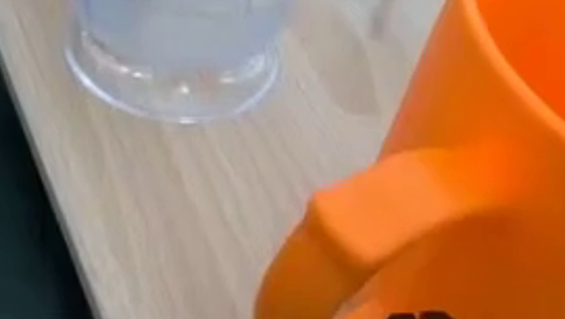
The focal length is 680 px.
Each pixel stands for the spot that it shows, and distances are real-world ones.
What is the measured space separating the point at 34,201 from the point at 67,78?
0.04 metres

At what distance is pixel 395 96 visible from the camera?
0.784 feet

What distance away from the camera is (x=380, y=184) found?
0.296 ft

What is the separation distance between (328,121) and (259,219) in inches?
1.94

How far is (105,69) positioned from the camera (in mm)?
212

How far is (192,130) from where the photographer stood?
20.7cm

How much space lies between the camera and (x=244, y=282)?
175 mm

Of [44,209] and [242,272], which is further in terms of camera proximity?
[44,209]

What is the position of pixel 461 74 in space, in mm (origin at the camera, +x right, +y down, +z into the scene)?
(27, -13, 102)

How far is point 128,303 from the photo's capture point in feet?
0.54

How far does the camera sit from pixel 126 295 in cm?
16.6

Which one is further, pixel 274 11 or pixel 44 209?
pixel 44 209

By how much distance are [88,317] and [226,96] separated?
79 mm

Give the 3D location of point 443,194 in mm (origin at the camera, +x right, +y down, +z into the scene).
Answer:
(23, 5, 93)

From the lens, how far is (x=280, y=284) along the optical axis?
0.09 metres

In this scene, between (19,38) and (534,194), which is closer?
(534,194)
